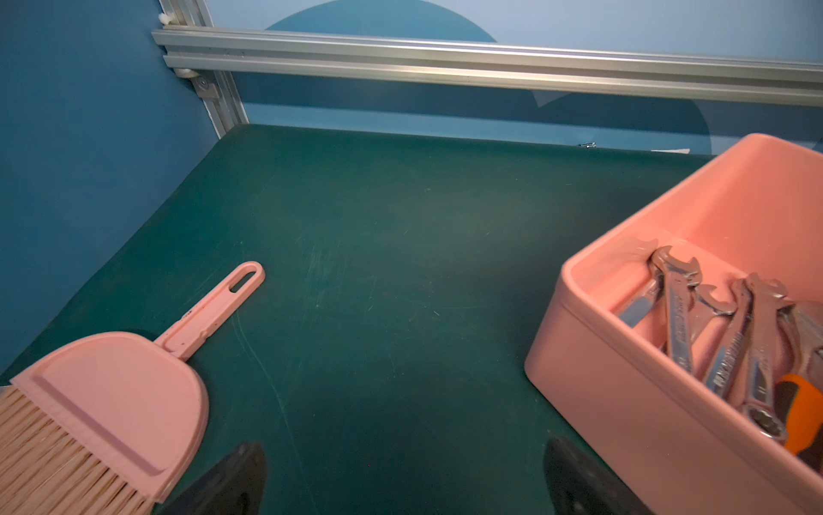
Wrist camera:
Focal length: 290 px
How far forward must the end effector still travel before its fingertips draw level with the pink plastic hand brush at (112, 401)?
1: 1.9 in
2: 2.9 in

1

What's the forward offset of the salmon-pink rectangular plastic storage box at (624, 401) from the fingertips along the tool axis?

0.8 in

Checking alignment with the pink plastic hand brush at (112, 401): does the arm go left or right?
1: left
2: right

1

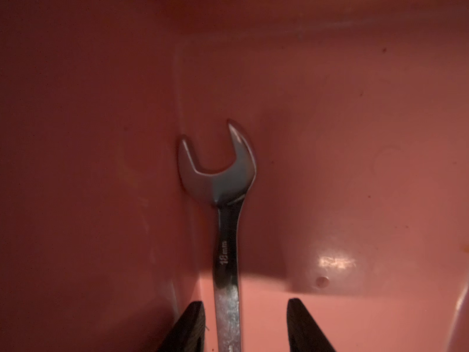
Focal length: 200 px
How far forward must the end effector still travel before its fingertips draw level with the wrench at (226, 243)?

0.6 in

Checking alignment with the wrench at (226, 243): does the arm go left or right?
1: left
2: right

1

